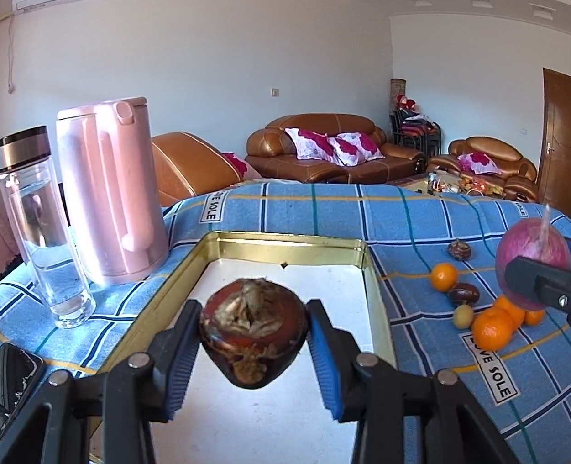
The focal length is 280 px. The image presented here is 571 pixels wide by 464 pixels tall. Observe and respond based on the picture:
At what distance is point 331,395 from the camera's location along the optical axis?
72 mm

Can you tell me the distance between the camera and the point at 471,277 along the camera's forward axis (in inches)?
12.98

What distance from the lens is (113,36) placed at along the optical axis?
60.16 inches

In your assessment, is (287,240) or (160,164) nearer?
(287,240)

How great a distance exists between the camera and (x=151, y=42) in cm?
175.6

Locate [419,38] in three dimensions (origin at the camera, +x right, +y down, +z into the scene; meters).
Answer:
(2.256, -3.061, 3.301)

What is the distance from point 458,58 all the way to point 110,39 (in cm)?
440.0

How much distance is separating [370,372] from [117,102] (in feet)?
0.913

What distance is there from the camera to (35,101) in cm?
130.6

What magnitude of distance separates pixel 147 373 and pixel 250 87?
9.476 ft

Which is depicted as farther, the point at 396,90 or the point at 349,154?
the point at 396,90

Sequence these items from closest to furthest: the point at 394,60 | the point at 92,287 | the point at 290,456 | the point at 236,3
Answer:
the point at 290,456 < the point at 92,287 < the point at 236,3 < the point at 394,60

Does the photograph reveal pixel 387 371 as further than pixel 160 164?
No

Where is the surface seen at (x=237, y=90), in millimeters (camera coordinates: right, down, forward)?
(-437, -1384, 2454)

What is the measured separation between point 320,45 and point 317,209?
131.26 inches

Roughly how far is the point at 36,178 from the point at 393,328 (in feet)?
1.252

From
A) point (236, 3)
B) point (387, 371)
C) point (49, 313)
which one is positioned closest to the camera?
point (387, 371)

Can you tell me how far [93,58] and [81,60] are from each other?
102 millimetres

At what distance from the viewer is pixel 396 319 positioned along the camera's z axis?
0.268m

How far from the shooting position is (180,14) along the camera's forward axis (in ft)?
5.885

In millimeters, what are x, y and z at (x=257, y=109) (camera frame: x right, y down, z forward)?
(-266, -1252, 2661)

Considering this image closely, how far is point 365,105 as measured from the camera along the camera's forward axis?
3.673 metres

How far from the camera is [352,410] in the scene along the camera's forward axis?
0.209 feet
